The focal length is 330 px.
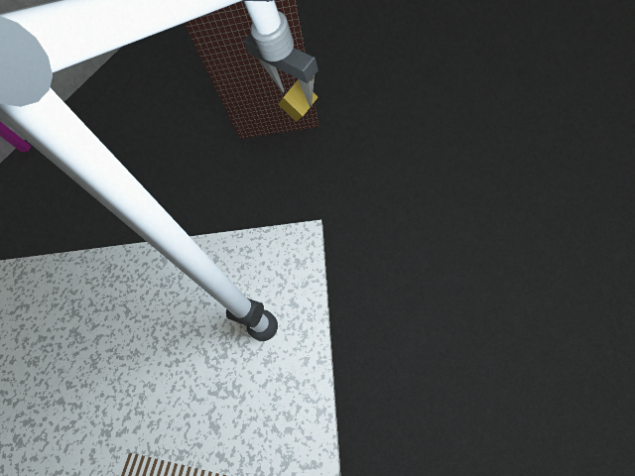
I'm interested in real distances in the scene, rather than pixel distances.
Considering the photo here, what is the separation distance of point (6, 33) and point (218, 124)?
2.515 m

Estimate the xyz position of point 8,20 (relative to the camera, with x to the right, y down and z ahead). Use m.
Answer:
(-0.192, -0.135, 0.206)

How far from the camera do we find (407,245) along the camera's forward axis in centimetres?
183.1

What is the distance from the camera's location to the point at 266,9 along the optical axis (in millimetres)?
465

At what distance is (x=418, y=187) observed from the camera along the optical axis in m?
1.999

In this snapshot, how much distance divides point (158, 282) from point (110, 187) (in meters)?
0.660

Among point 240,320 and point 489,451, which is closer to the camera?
point 240,320

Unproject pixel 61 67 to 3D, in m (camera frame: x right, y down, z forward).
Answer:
(-0.198, -0.131, 0.256)

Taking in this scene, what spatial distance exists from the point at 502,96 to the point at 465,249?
121.2 centimetres

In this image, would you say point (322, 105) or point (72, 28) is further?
point (322, 105)

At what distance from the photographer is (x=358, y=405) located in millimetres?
1496

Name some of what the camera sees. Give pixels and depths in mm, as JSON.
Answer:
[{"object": "block", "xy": [296, 102], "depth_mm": 646}]

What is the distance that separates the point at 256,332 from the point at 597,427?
1487 millimetres

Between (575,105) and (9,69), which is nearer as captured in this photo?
(9,69)

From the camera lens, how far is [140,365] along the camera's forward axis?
0.800 meters

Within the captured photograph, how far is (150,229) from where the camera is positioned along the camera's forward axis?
372mm

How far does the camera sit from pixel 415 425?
1.426m

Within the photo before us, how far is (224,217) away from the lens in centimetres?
211.0
